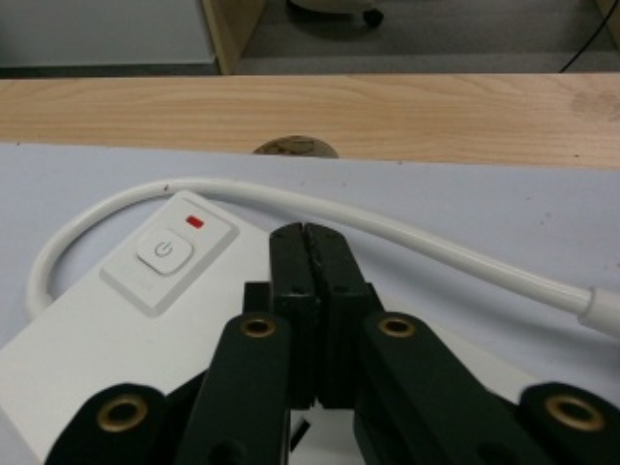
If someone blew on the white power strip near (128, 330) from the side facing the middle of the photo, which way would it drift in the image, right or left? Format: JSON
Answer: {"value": "left"}
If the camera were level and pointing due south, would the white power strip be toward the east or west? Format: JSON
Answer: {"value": "east"}
